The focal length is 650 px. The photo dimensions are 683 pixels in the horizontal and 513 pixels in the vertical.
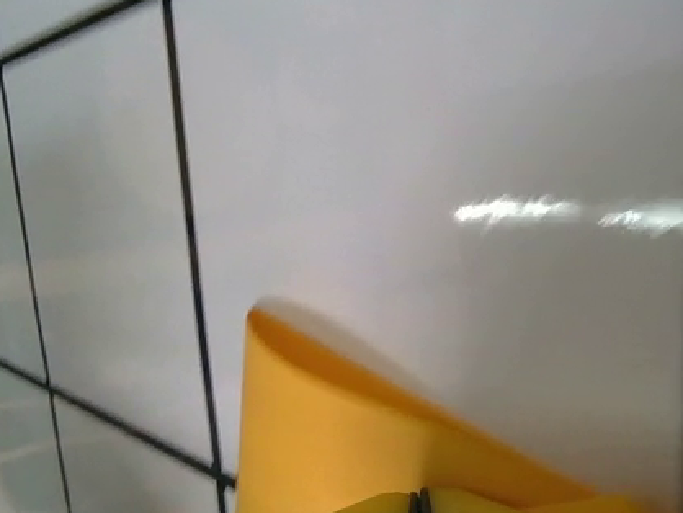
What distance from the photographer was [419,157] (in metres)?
0.087

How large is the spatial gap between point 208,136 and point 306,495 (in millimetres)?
68

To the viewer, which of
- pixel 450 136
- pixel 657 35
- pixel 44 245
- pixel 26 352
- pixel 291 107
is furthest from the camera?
pixel 26 352

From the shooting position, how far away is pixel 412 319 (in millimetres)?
92

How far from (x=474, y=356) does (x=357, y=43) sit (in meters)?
0.047

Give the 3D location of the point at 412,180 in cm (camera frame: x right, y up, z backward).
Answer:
(1.0, 1.0, -8.9)

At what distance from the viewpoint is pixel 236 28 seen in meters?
0.113

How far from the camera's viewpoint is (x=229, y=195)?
122mm

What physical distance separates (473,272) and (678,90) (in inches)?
1.29

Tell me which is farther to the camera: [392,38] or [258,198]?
[258,198]

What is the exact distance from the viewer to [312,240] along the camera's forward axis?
0.106 metres

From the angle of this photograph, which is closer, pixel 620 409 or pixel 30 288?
pixel 620 409

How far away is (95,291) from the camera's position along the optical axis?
0.573 ft

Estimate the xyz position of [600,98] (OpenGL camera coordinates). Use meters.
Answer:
(0.028, 0.017, -0.067)

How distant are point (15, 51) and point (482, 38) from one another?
0.159 meters

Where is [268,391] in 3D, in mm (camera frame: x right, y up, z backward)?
(-13, -24, -114)

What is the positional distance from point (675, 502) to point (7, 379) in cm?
24.2

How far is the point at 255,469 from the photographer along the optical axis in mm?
121

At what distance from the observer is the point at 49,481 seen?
0.231 metres

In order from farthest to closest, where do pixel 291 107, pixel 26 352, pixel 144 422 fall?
pixel 26 352 > pixel 144 422 > pixel 291 107

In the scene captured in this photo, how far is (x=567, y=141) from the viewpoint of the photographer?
71 millimetres

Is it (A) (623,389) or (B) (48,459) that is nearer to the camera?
(A) (623,389)

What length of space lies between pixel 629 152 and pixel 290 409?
0.069 meters
